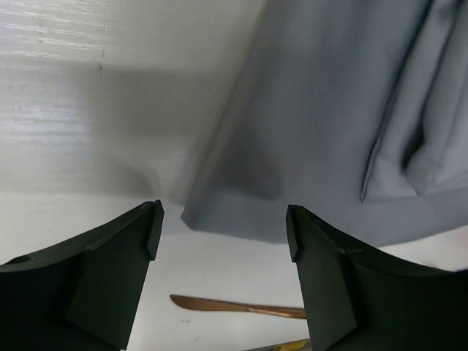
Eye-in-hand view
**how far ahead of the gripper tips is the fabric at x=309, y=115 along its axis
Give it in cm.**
3.1

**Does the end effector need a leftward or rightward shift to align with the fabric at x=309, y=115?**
right

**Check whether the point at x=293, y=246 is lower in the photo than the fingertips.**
yes

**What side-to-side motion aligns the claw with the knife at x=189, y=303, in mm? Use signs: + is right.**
-30

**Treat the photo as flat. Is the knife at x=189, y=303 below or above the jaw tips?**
below

